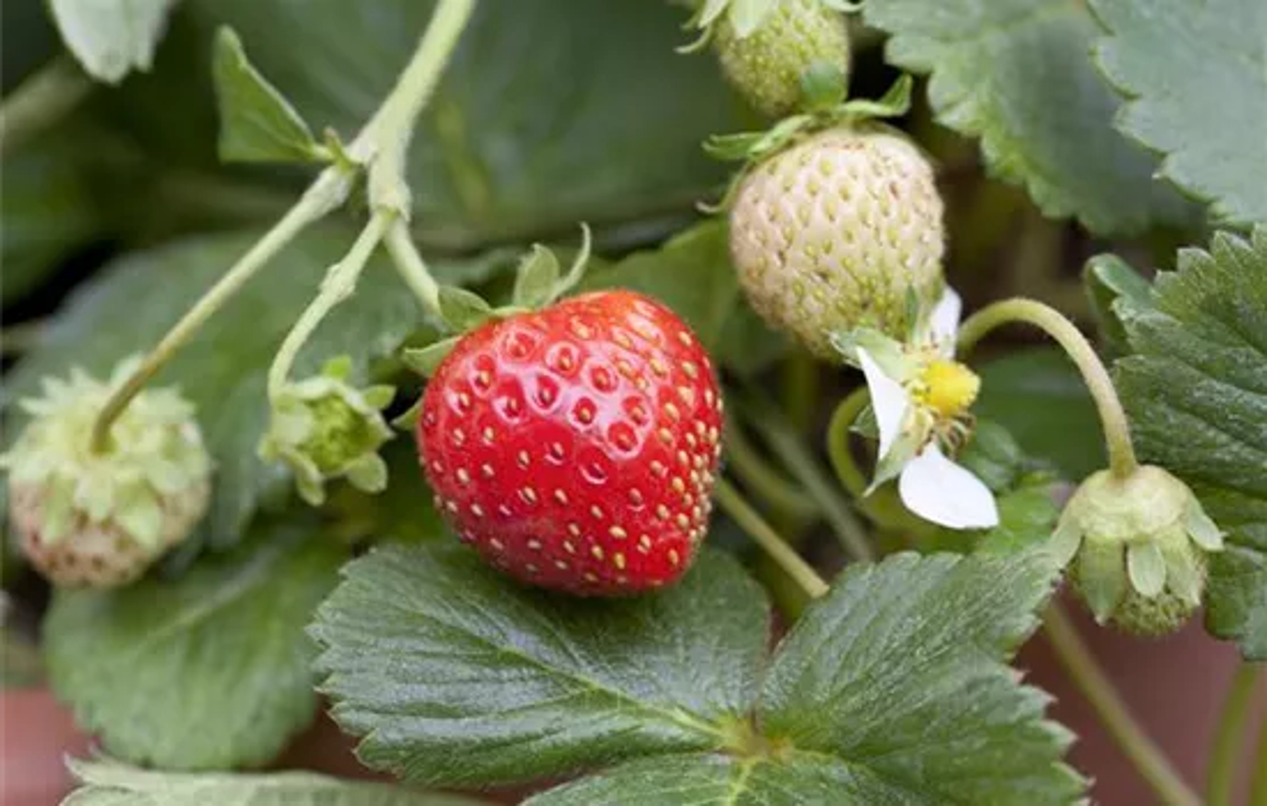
### What gripper opening do I need for the unripe green strawberry located at 839,236?
22 mm

### How far back from the lens is the ripe red strawberry located at 577,443?
292 mm

### Any idea how wide the ripe red strawberry located at 577,443 is?
30 mm

